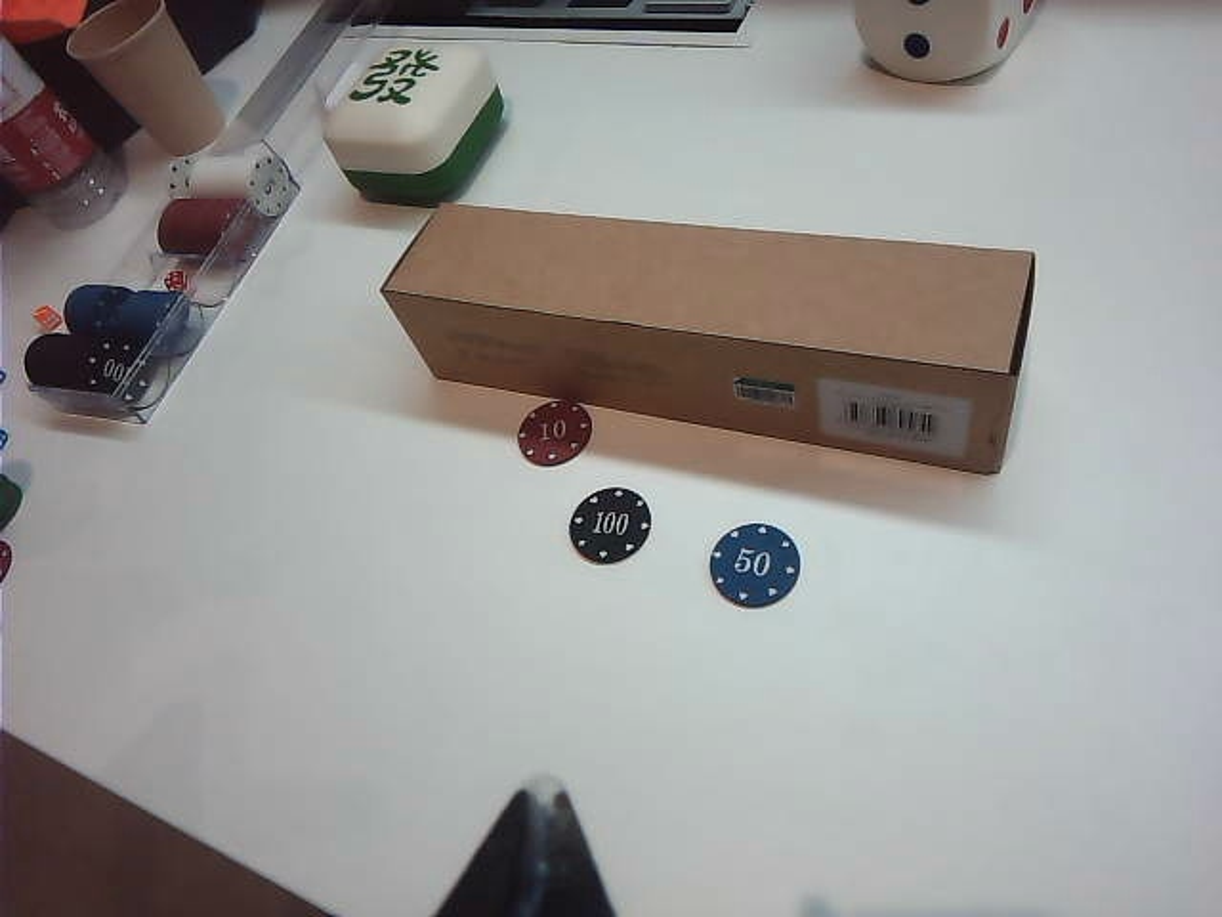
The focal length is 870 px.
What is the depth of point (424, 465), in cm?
44.8
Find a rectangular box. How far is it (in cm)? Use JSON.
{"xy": [709, 327], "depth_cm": 36.5}
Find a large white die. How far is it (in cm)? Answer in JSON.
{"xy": [936, 29], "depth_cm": 48.5}
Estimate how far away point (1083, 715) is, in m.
0.312
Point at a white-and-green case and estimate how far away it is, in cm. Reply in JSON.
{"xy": [411, 113], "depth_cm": 52.3}
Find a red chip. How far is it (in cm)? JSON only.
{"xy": [554, 430], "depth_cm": 43.8}
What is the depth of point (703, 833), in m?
0.320
